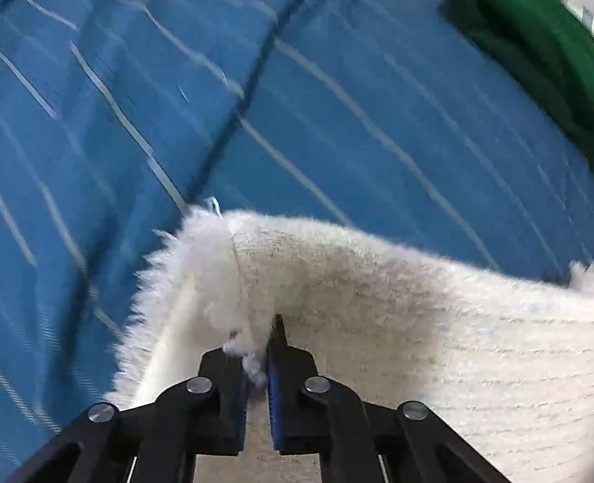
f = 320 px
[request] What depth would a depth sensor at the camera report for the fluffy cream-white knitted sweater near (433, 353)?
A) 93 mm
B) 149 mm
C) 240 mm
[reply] B) 149 mm
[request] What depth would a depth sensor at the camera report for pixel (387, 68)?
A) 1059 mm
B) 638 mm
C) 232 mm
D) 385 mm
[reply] C) 232 mm
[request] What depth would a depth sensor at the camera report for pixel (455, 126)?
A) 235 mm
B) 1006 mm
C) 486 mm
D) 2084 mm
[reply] A) 235 mm
